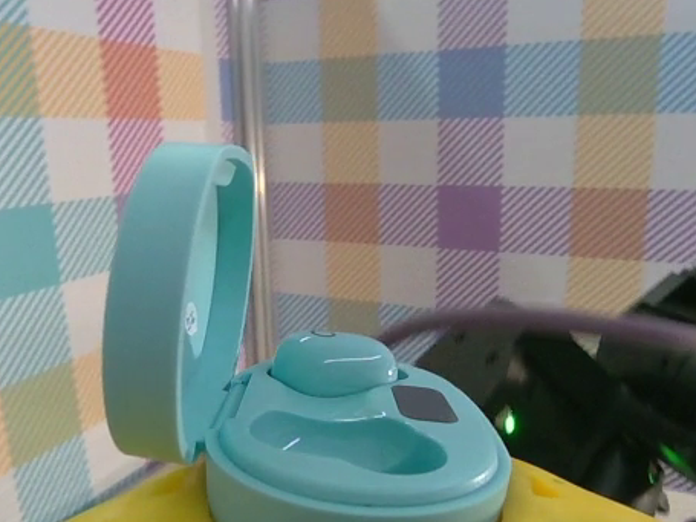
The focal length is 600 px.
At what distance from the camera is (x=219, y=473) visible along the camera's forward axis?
2.63 inches

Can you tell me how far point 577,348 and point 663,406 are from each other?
2.23 inches

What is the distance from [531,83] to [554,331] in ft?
1.962

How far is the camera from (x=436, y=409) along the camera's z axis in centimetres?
8.5

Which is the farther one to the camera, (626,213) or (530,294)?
(530,294)

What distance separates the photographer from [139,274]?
6.3 centimetres

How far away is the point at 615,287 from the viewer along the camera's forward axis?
0.750 m

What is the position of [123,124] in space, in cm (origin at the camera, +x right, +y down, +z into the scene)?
(-26.8, -16.2, 72.0)

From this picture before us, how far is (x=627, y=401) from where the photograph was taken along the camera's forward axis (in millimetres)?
236

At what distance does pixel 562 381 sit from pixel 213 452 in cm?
18.9

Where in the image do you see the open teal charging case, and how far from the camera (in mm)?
(348,470), 64 mm

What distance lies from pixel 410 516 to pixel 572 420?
194 mm

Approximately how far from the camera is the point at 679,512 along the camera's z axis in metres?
0.638

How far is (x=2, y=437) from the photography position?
599mm

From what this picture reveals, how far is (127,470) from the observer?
0.756 m

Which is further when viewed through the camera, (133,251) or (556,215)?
(556,215)

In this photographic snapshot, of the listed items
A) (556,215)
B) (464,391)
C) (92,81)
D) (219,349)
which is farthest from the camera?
(556,215)

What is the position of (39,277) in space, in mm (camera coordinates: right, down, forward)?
(-324, 18, 629)
